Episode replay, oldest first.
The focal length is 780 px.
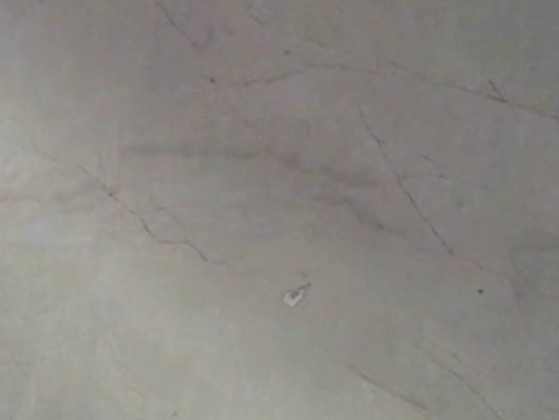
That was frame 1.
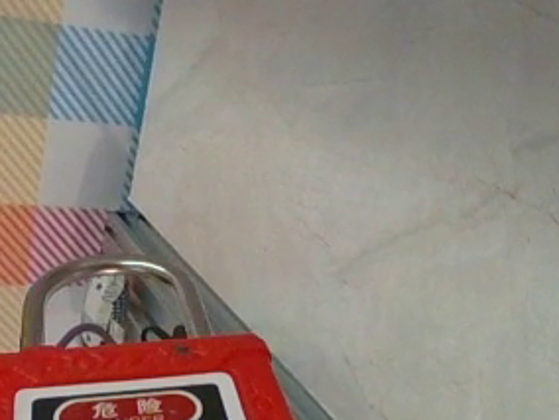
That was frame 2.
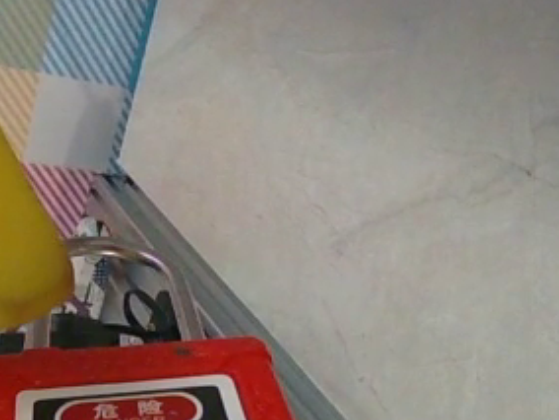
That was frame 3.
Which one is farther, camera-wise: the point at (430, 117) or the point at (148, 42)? I think the point at (148, 42).
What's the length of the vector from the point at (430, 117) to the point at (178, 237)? Straight line: 26.4 centimeters.
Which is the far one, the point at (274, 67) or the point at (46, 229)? The point at (274, 67) lies farther out.
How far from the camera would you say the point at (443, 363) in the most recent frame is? 35.5 centimeters.
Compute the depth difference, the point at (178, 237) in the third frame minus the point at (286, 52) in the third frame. My estimate is 10.4 centimeters.
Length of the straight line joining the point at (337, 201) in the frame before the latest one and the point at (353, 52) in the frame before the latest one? About 8.1 centimeters apart.
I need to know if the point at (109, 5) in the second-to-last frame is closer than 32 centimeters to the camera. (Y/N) N.
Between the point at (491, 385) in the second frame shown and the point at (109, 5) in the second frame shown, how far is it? About 50.5 centimeters apart.
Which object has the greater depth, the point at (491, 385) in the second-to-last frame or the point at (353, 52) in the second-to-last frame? The point at (353, 52) in the second-to-last frame lies farther out.
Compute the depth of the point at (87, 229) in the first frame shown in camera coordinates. 31.4 centimeters or so.
